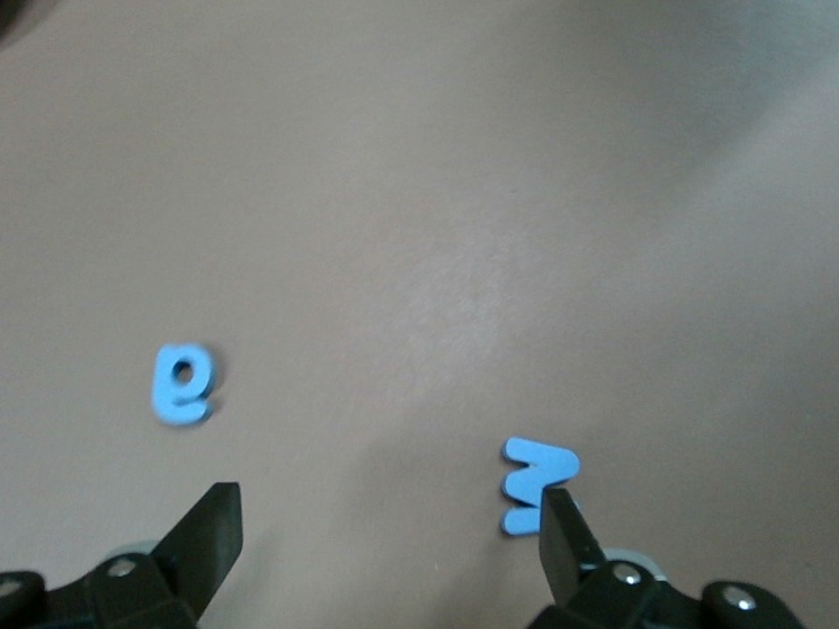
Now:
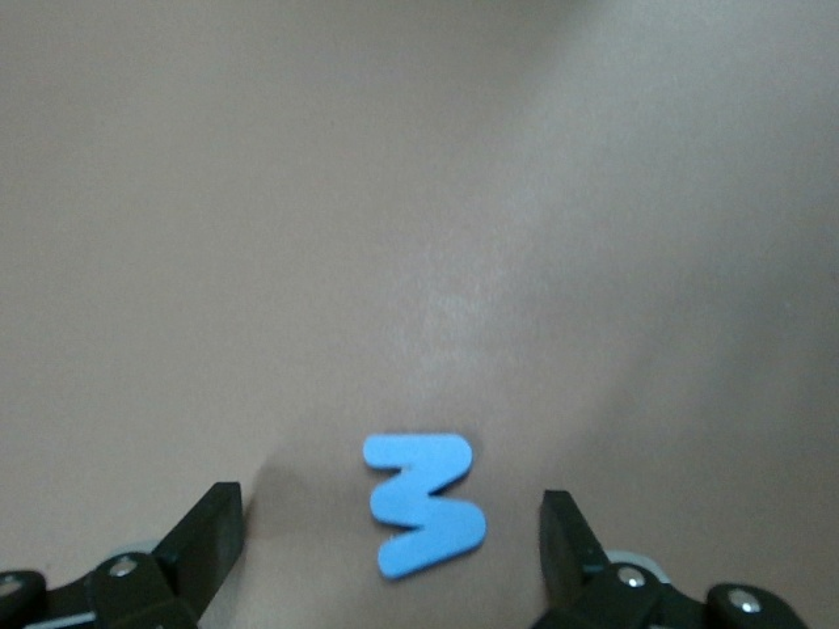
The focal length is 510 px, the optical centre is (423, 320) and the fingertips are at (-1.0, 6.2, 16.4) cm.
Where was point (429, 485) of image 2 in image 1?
[546, 480]
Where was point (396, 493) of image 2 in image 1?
[524, 480]
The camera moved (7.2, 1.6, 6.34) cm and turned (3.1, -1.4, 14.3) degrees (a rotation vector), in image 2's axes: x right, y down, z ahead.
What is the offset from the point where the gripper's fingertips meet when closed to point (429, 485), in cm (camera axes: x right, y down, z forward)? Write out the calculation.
Same point in image 1: (546, 480)
Lens distortion: small
Corrected for the turn = (546, 480) rotated by (-3.1, 1.4, -14.3) degrees = (602, 474)
Shift in x = 602 - 429 = 173 px
Pixels from centre = 602 - 423 = 179 px
Depth = (focal length · move right - pixels from centre · move ahead) / shift = (510 · 7.2 - 179 · 6.34) / 173 = (3672 - 1134.86) / 173 = 2537.14 / 173 = 14.7 cm
Right of the camera = (x - centre x) · depth / focal length = (429 - 423) · 14.7 / 510 = 0.2 cm
Down from the camera = (y - centre y) · depth / focal length = (485 - 320) · 14.7 / 510 = 4.8 cm
Offset = (right, down, depth) - fingertips = (0.2, 4.8, 14.7) - (-1.0, 6.2, 16.4) = (1.2, -1.4, -1.7) cm
Between the fingers? maybe
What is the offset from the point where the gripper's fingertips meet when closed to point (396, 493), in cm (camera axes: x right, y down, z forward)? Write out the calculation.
Same point in image 1: (524, 480)
Lens distortion: small
Corrected for the turn = (524, 480) rotated by (-3.1, 1.4, -14.3) degrees = (580, 479)
Shift in x = 580 - 396 = 184 px
Pixels from centre = 580 - 423 = 157 px
Depth = (focal length · move right - pixels from centre · move ahead) / shift = (510 · 7.2 - 157 · 6.34) / 184 = (3672 - 995.38) / 184 = 2676.62 / 184 = 14.5 cm
Right of the camera = (x - centre x) · depth / focal length = (396 - 423) · 14.5 / 510 = -0.8 cm
Down from the camera = (y - centre y) · depth / focal length = (493 - 320) · 14.5 / 510 = 4.9 cm
Offset = (right, down, depth) - fingertips = (-0.8, 4.9, 14.5) - (-1.0, 6.2, 16.4) = (0.2, -1.3, -1.9) cm
Between the fingers? maybe
